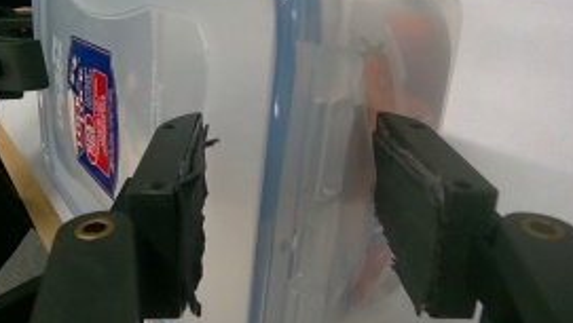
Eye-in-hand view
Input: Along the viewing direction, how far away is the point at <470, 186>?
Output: 7.3 cm, roughly.
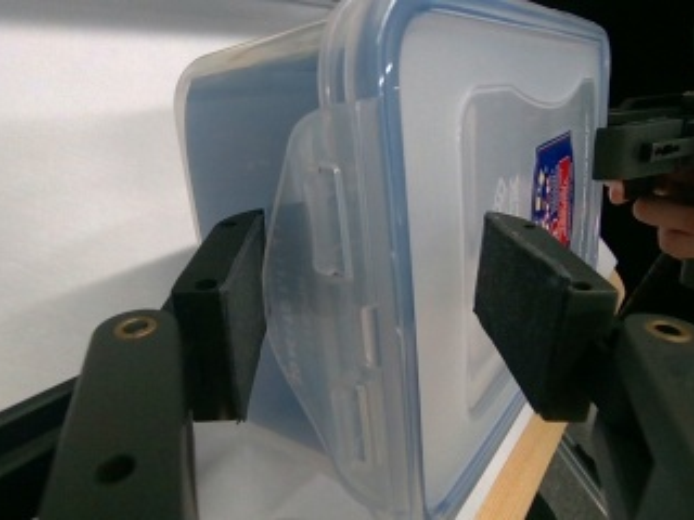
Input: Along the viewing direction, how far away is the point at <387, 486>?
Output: 11.5 cm, roughly.
